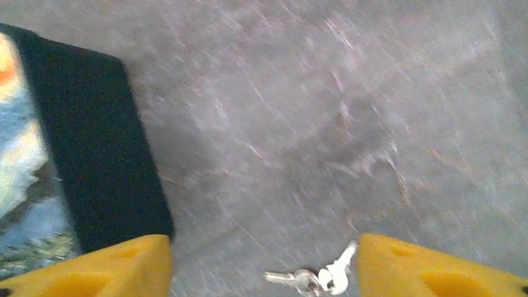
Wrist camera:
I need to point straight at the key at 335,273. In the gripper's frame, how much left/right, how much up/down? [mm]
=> right: 39, down: 85
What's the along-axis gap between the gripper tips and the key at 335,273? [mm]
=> 64
